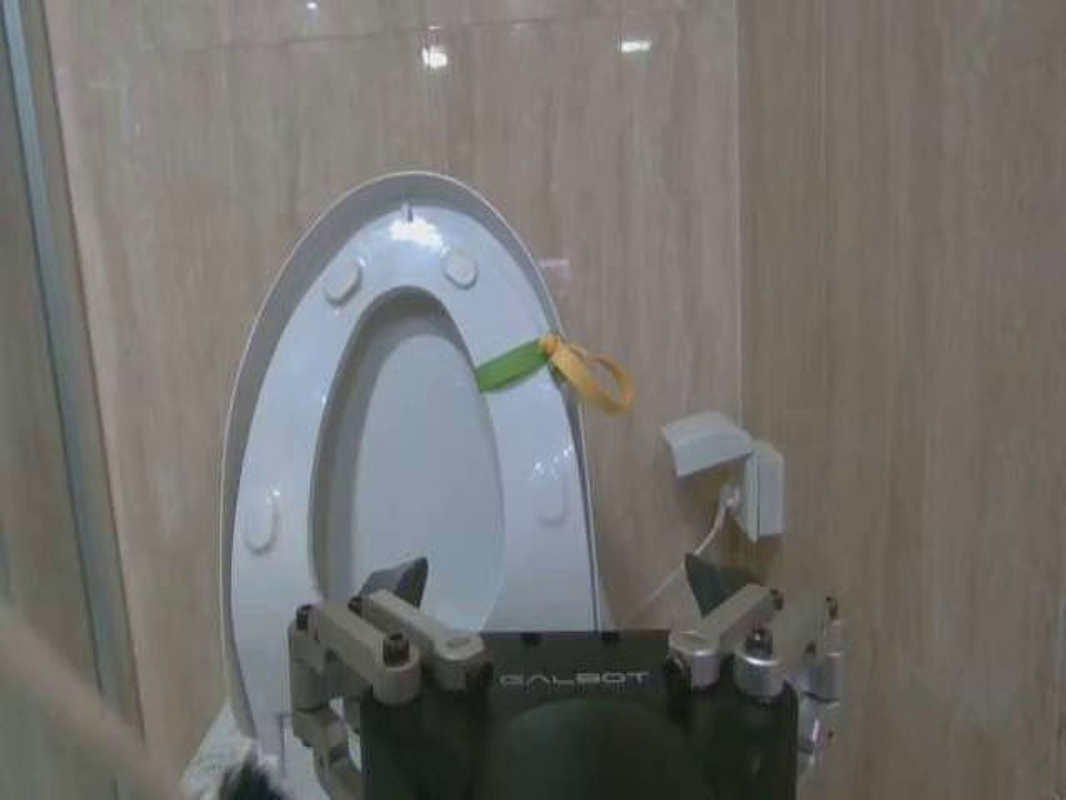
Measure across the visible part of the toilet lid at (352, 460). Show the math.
True size ≈ 37.3 cm
Edges: (224, 473), (582, 439)
Apparent size = √((582 − 224)² + (473 − 439)²) = 360 px
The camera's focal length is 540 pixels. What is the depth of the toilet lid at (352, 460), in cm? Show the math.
Distance = focal length × true size / apparent size = 540 × 37.3 / 360 = 56.0 cm
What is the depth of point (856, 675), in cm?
59.8
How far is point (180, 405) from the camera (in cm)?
89.9
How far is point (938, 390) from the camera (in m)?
0.47
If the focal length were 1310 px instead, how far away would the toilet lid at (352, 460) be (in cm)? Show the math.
Distance = focal length × true size / apparent size = 1310 × 37.3 / 360 = 135.7 cm
